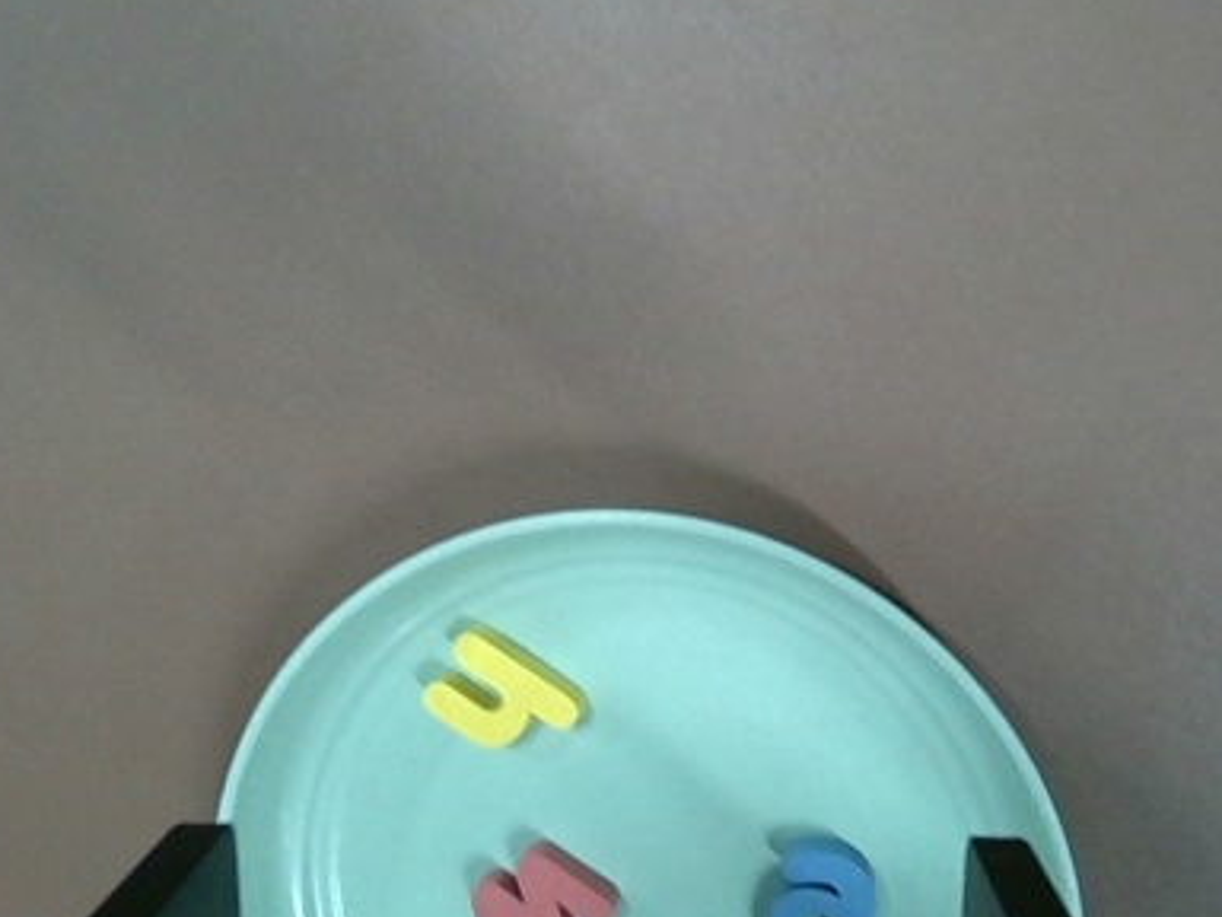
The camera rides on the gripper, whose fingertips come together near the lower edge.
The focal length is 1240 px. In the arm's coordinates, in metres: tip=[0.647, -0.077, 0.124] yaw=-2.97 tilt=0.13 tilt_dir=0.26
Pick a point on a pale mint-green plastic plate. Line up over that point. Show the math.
Pale mint-green plastic plate: pixel (774, 705)
Going straight down, the gripper lands at: (708, 641)
Gap right in the picture ≈ 0.015 m
Gap up in the picture ≈ -0.015 m
Picture right, in the arm's axes = (cos(yaw), sin(yaw)) = (cos(-2.97), sin(-2.97)) = (-0.985, -0.171)
Picture up, in the arm's axes = (-sin(yaw), cos(yaw)) = (0.171, -0.985)
Move = gap right · picture right + gap up · picture up = 0.015 · (-0.985, -0.171) + (-0.015) · (0.171, -0.985) = (-0.017, 0.012) m
New position = tip + move = (0.647, -0.077) + (-0.017, 0.012) = (0.630, -0.065) m
Distance to move = √((-0.017)² + 0.012²) = 0.021 m
Lined up already (within 0.02 m)? 0.021 ≥ 0.02, so no
